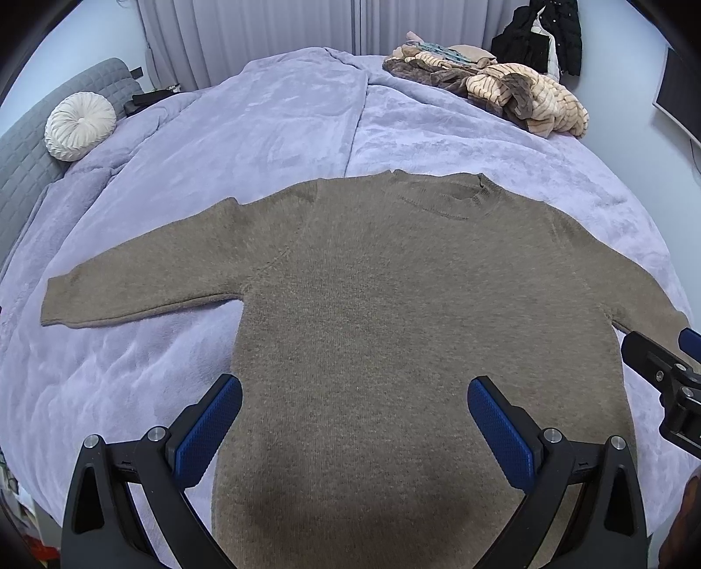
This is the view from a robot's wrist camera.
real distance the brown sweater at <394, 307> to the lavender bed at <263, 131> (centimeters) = 41.1
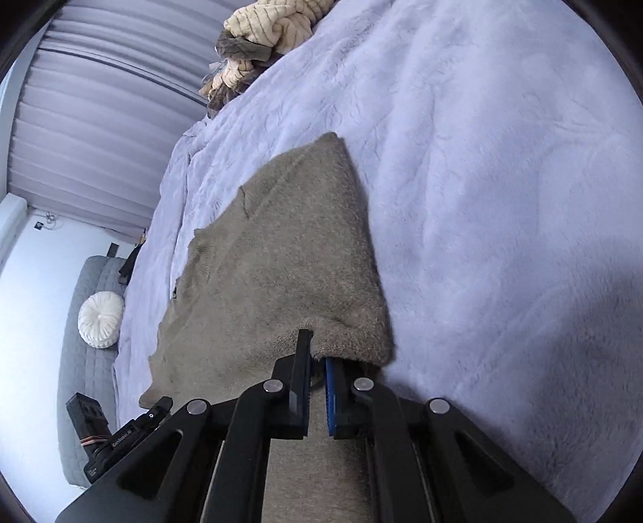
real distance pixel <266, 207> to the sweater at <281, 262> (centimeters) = 5.1
